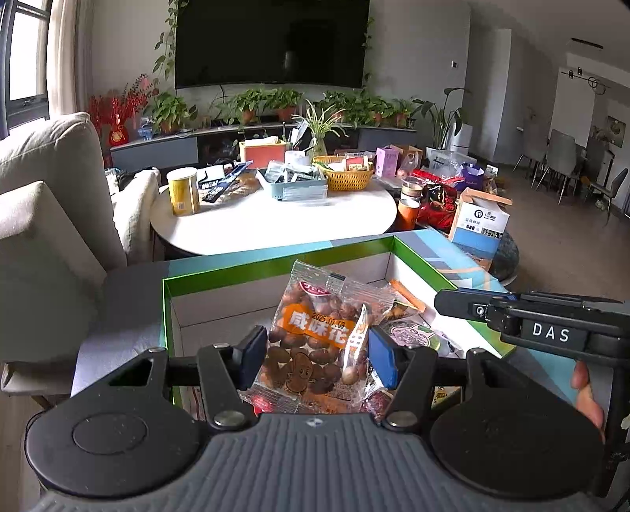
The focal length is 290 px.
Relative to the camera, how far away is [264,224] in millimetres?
716

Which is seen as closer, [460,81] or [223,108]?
[223,108]

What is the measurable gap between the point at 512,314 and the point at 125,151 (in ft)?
7.61

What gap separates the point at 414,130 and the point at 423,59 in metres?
0.85

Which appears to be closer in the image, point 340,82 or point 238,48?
point 238,48

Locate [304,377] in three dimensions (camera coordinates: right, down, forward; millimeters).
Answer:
(-5, 57, 139)

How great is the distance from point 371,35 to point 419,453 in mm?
2961

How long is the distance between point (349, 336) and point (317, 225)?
592 millimetres

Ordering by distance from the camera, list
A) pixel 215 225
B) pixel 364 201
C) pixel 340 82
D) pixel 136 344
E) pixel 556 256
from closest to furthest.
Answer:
pixel 136 344 → pixel 215 225 → pixel 364 201 → pixel 556 256 → pixel 340 82

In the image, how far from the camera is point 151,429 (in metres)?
0.05

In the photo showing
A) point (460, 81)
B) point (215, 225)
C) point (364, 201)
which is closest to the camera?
point (215, 225)

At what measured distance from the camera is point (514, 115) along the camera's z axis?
10.486 ft

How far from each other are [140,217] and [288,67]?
2.05m

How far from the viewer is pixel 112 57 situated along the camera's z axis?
1.40 meters

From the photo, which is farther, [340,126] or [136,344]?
[340,126]

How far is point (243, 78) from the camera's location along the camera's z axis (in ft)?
6.39

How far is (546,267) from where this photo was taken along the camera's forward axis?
1525 mm

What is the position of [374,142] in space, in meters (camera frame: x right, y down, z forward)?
(0.551, -1.101, 2.497)

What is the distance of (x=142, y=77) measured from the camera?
1.58 metres

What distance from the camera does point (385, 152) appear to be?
2.34 metres

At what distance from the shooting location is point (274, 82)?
2.06 metres

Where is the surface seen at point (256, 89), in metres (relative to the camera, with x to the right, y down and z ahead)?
(-0.442, -1.339, 1.967)

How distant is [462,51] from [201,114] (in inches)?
116.45
